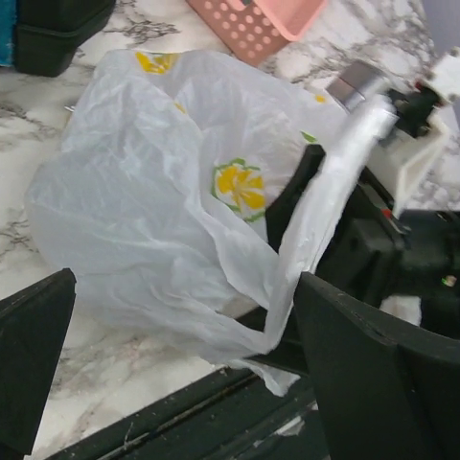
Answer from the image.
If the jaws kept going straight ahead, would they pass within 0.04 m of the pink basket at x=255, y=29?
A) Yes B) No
B
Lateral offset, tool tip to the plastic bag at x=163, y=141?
Left 0.6 in.
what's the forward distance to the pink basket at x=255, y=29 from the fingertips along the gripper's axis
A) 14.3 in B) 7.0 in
A
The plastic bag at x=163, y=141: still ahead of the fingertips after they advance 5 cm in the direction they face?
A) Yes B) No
A
